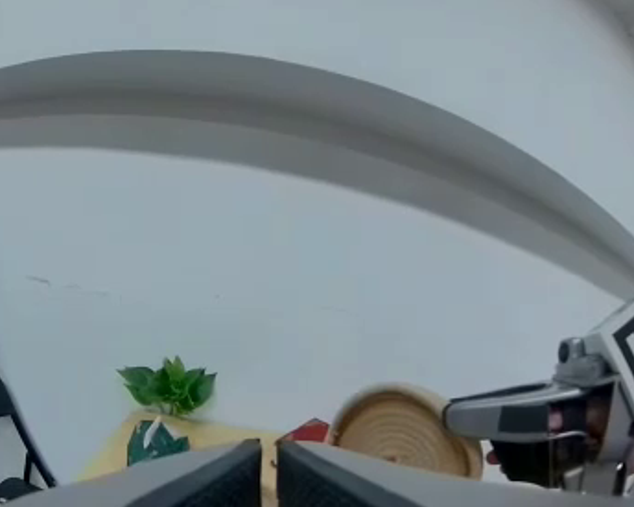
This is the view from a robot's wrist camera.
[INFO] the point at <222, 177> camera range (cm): 59.8
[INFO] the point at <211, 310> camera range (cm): 56.3
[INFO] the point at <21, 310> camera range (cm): 45.7
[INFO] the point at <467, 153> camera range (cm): 66.8
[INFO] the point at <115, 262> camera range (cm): 52.9
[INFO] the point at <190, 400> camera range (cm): 47.3
